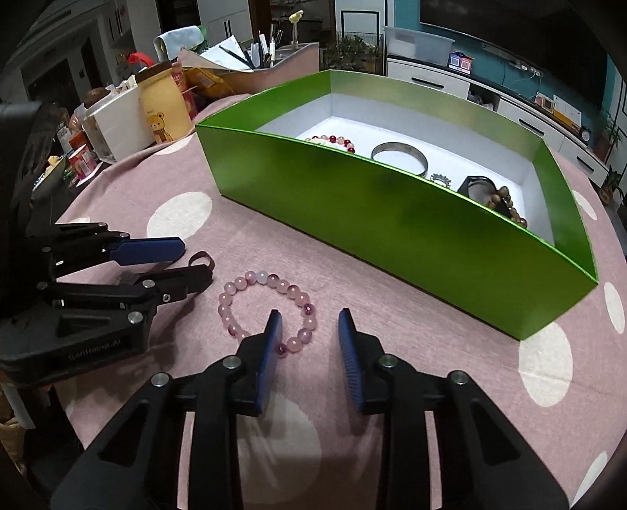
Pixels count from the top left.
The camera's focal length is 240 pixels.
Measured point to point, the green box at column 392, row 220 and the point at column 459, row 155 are 20.4 centimetres apart.
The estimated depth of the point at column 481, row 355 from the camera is 10.8 centimetres.
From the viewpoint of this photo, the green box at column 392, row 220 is 11.3 centimetres away.
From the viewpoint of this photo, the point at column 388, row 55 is 117.8 centimetres away.
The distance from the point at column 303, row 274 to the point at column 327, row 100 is 24.7 centimetres.
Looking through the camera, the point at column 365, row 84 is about 23.4 centimetres away.
